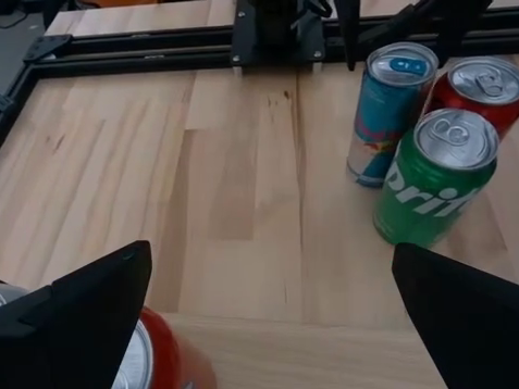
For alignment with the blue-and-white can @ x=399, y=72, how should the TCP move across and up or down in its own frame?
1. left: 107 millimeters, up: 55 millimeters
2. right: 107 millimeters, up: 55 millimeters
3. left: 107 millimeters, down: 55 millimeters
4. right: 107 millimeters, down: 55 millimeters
2.

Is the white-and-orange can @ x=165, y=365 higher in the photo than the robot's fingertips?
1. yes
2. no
2.

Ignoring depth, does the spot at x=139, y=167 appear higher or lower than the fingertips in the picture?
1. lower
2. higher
2.

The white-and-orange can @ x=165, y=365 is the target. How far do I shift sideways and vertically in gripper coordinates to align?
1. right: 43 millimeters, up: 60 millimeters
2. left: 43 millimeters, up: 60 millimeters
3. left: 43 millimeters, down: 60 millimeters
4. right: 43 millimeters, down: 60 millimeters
3.

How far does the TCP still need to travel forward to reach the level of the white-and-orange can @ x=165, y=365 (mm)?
17 millimeters

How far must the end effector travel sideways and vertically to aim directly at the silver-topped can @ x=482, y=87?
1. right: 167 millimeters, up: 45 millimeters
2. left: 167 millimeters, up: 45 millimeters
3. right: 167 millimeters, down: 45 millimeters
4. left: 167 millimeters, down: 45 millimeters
1.

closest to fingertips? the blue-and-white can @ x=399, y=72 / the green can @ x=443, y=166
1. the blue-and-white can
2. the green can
2.

